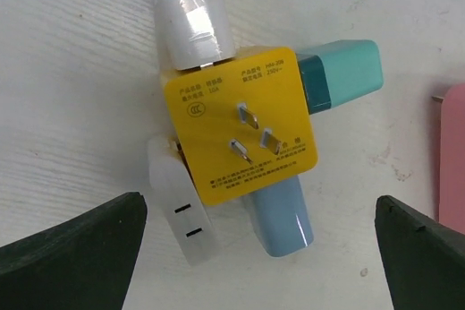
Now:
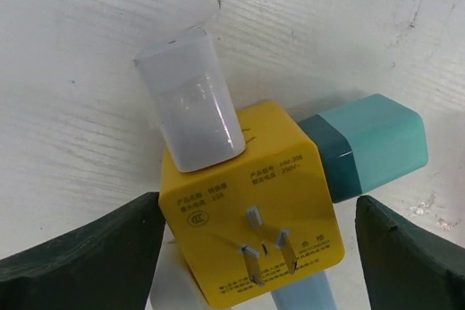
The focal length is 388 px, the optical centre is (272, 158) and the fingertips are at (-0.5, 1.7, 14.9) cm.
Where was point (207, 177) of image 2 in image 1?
[205, 72]
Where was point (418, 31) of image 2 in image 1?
[371, 0]
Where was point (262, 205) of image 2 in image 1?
[250, 102]
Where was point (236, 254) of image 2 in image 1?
[227, 147]
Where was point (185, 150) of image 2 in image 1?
[186, 49]
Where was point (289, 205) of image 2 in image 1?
[272, 105]
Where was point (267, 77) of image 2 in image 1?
[248, 26]
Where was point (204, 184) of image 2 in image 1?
[203, 77]
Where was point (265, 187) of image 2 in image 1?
[252, 86]
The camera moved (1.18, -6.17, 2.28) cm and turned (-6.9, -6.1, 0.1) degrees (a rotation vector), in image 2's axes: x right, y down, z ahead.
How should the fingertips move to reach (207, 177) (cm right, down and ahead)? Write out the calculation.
In image 1: (205, 72)
Lens distortion: small
With the camera's turn undone = (205, 72) rotated by (6.9, 6.1, -0.1) degrees = (245, 23)
Shift in y = 23 - 177 = -154 px
Pixels from centre = 23 - 158 = -135 px
Depth = (focal length · move down - pixels from centre · move ahead) / shift = (388 · (-6.17) - (-135) · 2.28) / (-154) = (-2393.96 - (-307.8)) / (-154) = -2086.16 / (-154) = 13.5 cm
Right of the camera = (x - centre x) · depth / focal length = (207 - 272) · 13.5 / 388 = -2.3 cm
Down from the camera = (y - centre y) · depth / focal length = (177 - 158) · 13.5 / 388 = 0.7 cm
From the fingertips = (right, down, depth) - fingertips = (-2.3, 0.7, 13.5) - (-0.5, 1.7, 14.9) = (-1.8, -1.0, -1.4) cm
Would closing now pinch that exact spot? maybe
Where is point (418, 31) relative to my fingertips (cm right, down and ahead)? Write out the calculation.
In image 1: (371, 0)
Lens distortion: small
With the camera's turn undone = (371, 0) rotated by (6.9, 6.1, -0.1) degrees = (424, -65)
Shift in y = -65 - 31 = -96 px
Pixels from centre = -65 - 158 = -223 px
Depth = (focal length · move down - pixels from centre · move ahead) / shift = (388 · (-6.17) - (-223) · 2.28) / (-96) = (-2393.96 - (-508.44)) / (-96) = -1885.52 / (-96) = 19.6 cm
Right of the camera = (x - centre x) · depth / focal length = (418 - 272) · 19.6 / 388 = 7.4 cm
Down from the camera = (y - centre y) · depth / focal length = (31 - 158) · 19.6 / 388 = -6.4 cm
From the fingertips = (right, down, depth) - fingertips = (7.4, -6.4, 19.6) - (-0.5, 1.7, 14.9) = (7.9, -8.1, 4.7) cm
Would closing now pinch that exact spot? no
